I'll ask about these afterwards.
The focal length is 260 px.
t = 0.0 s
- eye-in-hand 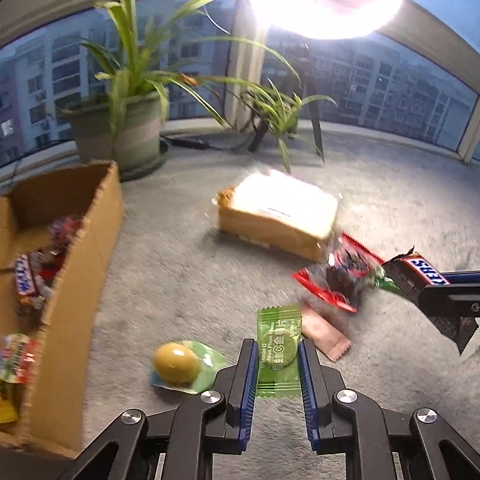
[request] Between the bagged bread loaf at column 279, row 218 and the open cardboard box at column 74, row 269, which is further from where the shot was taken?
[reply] The bagged bread loaf.
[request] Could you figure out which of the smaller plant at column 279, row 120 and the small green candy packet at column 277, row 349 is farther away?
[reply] The smaller plant.
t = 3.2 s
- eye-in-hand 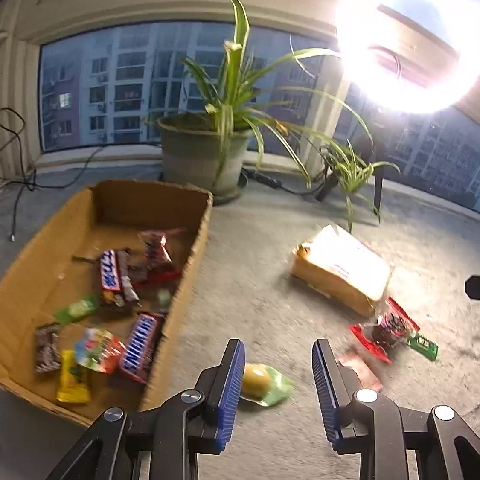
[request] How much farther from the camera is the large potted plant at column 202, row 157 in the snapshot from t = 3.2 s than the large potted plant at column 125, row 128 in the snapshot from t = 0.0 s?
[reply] 0.073 m.
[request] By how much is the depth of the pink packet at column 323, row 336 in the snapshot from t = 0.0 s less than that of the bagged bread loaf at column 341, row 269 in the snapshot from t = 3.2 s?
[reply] 0.101 m.
